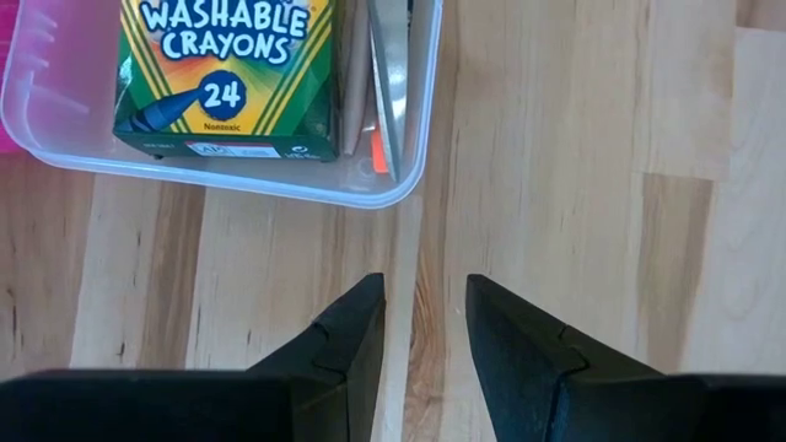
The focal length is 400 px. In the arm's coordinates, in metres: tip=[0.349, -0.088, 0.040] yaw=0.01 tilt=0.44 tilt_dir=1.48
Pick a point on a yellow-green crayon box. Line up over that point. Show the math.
Yellow-green crayon box: pixel (225, 93)
Going straight down, the gripper lands at: (415, 282)
Error right in the picture ≈ -0.065 m
Error up in the picture ≈ 0.063 m
Picture right, in the arm's axes = (cos(yaw), sin(yaw)) = (cos(0.01), sin(0.01)) = (1.000, 0.010)
Picture up, in the arm's axes = (-sin(yaw), cos(yaw)) = (-0.010, 1.000)
Move = error right * picture right + error up * picture up = -0.065 * (1.000, 0.010) + 0.063 * (-0.010, 1.000) = (-0.066, 0.062) m
New position = tip + move = (0.349, -0.088) + (-0.066, 0.062) = (0.283, -0.026) m
Distance to move = sqrt((-0.066)^2 + 0.062^2) = 0.091 m
Lined up already (within 0.02 m)? 0.091 >= 0.02, so no
